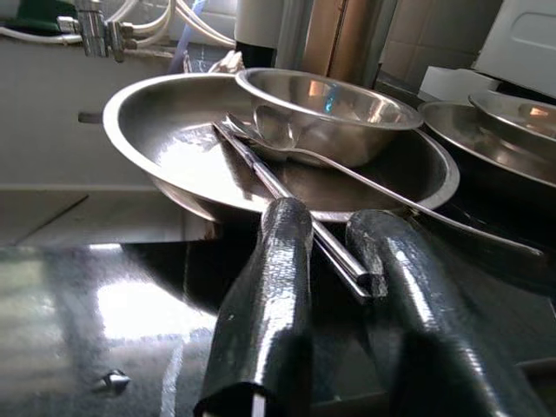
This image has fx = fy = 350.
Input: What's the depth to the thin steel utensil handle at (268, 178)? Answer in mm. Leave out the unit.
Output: 184
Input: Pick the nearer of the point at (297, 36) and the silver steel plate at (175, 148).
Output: silver steel plate at (175, 148)
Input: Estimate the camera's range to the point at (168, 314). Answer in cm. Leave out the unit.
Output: 12.3
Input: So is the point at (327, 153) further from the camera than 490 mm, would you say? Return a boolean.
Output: False
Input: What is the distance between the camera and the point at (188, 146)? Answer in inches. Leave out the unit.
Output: 8.8
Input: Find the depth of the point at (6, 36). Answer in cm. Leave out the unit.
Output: 43.3
